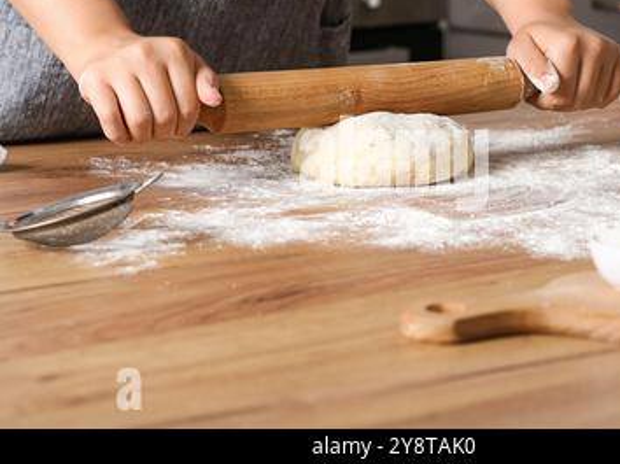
(1) Quick check: how far is the raw dough at x=386, y=151 from the wooden rolling pin at x=361, y=93? Answer in metres. Number only.
Solution: 0.07
(2) How far back from the lens is the raw dough at x=386, y=151? Answer in metres. Number only.
Solution: 1.59
(3) Could you tell me how long the raw dough at x=386, y=151 is in the real world? Answer in metres. Number only.
Solution: 0.14
(4) What distance is the wooden rolling pin at x=361, y=93 from the camera at? Answer in metres. Number only.
Solution: 1.64
